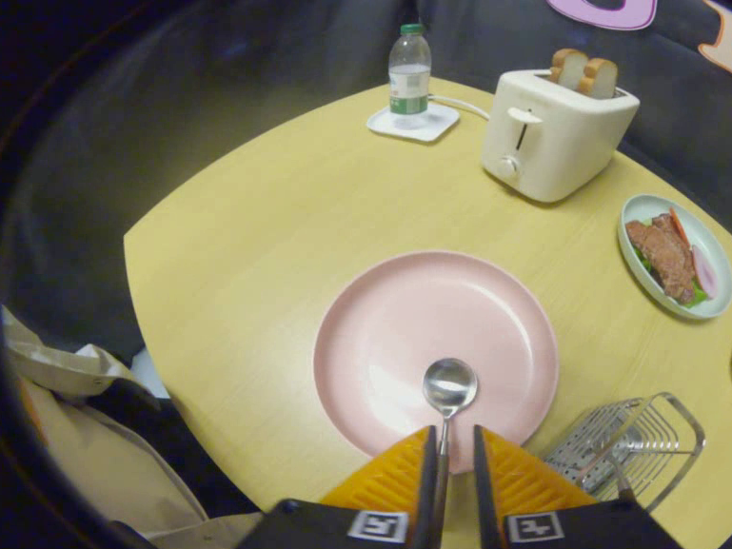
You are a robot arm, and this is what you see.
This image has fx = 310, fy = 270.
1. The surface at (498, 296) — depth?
The depth is 10.4in.
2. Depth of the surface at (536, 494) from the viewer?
I'd say 2.4in.
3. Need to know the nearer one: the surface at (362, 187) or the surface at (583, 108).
I'd say the surface at (583, 108).
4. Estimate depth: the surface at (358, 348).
I'd estimate 10.5in.
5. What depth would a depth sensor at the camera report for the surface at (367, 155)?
Its depth is about 17.5in.
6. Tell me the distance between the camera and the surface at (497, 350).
Maybe 9.5in.
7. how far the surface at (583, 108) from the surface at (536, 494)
It's about 13.0in.
